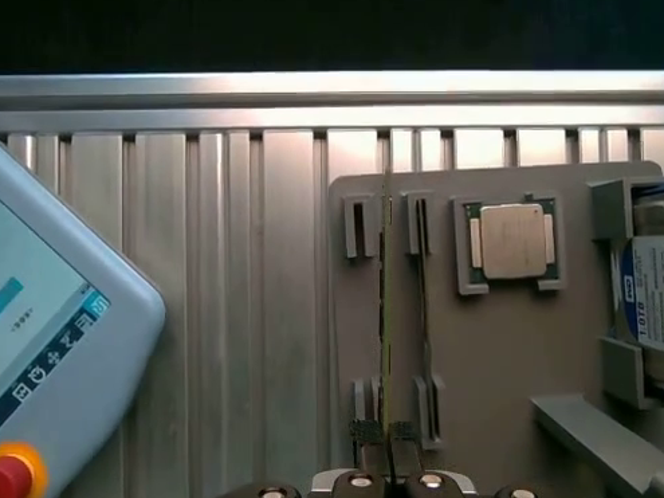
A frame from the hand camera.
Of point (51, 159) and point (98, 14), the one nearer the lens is point (51, 159).
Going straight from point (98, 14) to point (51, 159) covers 102.4 cm.
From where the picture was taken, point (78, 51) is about 117.7 cm away.
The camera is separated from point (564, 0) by 116.1 cm.
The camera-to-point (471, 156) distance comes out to 32.6 cm.
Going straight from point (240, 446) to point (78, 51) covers 113.3 cm.
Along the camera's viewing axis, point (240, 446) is 33.0 cm out.
